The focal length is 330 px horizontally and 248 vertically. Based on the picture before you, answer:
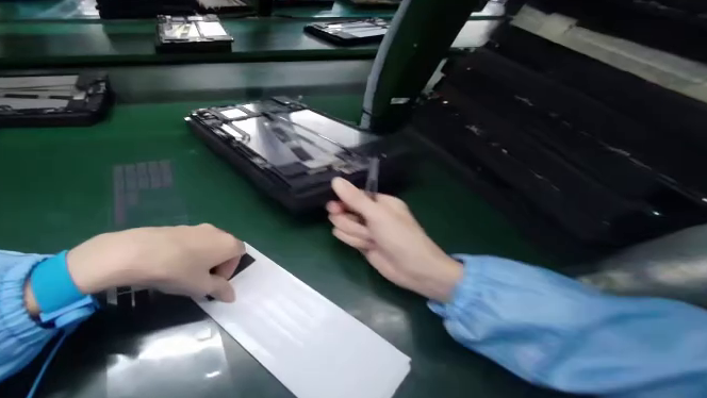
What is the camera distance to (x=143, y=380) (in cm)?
19.5

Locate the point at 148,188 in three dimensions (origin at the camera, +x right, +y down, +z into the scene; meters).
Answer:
(-0.208, -0.012, 0.301)

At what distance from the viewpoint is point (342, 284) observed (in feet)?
1.032

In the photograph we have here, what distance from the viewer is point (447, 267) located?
27.4 cm

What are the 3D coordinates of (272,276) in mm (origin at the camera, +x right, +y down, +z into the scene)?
(-65, 83, 273)

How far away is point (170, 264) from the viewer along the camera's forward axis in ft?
0.554

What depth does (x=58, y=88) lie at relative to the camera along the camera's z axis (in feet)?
1.186

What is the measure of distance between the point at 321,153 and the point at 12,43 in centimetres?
134.1

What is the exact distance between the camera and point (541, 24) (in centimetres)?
32.2

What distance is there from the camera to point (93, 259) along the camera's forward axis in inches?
5.82

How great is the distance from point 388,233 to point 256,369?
151 mm

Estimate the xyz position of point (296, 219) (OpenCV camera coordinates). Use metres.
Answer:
(-0.054, 0.027, 0.323)

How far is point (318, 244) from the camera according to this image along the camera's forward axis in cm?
32.6

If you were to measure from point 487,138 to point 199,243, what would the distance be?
1.029 feet

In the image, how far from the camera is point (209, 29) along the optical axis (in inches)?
24.79

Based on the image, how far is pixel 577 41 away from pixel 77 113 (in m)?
0.515

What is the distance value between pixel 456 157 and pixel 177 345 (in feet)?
1.203
